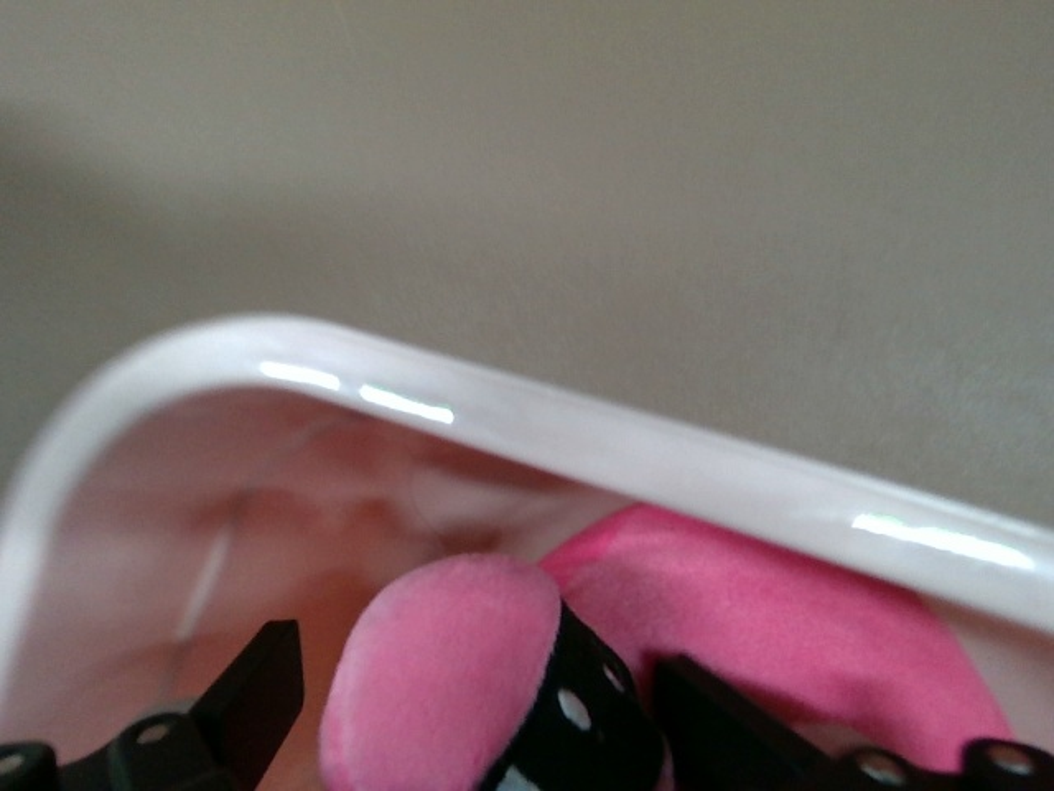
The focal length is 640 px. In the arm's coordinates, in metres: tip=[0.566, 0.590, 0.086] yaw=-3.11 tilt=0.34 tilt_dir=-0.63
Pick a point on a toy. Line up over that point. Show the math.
Toy: pixel (443, 658)
Where the gripper would land: (488, 630)
Offset right in the picture ~ 0.006 m, ignoring height (the point only appears left of the landing spot because of the viewpoint)
Offset up in the picture ~ 0.006 m, ignoring height (the point only appears below the landing spot because of the viewpoint)
Picture right, in the arm's axes = (cos(yaw), sin(yaw)) = (cos(-3.11), sin(-3.11)) = (-1.000, -0.032)
Picture up, in the arm's axes = (-sin(yaw), cos(yaw)) = (0.032, -1.000)
Move = offset right * picture right + offset up * picture up = 0.006 * (-1.000, -0.032) + 0.006 * (0.032, -1.000) = (-0.006, -0.006) m
Goal = tip + move = (0.566, 0.590) + (-0.006, -0.006) = (0.560, 0.584) m
Length of the move = sqrt((-0.006)**2 + (-0.006)**2) = 0.008 m
Lined up before the move (within 0.02 m)? 0.008 < 0.02, so yes
